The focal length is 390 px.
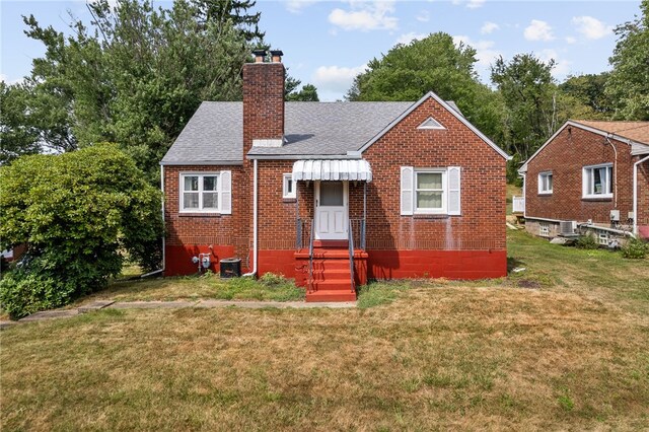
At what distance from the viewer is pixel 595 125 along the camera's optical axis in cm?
1978

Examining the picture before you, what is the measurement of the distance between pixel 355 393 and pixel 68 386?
4.28 meters

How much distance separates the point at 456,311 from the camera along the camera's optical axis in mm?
9102

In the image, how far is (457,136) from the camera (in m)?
12.4

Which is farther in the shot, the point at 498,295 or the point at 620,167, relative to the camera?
the point at 620,167

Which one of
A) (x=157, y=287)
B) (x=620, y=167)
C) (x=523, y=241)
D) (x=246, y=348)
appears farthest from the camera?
(x=523, y=241)

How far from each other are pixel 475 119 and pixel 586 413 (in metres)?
34.6

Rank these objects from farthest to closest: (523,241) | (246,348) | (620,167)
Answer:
(523,241)
(620,167)
(246,348)

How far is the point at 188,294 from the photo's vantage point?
1100 cm

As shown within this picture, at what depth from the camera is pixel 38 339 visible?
784cm

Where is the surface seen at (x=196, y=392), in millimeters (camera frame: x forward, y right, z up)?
(5586, -1845, -2545)

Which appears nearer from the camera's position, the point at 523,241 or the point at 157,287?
the point at 157,287

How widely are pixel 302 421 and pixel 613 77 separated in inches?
1574

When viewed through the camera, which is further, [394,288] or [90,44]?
[90,44]

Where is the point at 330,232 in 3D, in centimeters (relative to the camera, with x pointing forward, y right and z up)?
(1306, 19, -56)

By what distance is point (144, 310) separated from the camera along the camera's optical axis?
954 cm

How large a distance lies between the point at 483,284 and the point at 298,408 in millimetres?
8425

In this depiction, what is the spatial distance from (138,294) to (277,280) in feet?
13.2

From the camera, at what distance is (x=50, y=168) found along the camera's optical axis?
36.3ft

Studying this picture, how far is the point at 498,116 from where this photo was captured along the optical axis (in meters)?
40.8

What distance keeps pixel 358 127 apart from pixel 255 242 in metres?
6.24

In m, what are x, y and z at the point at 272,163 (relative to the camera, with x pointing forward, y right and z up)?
(12.98, -1.74, 1.74)

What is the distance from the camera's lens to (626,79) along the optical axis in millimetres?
31625
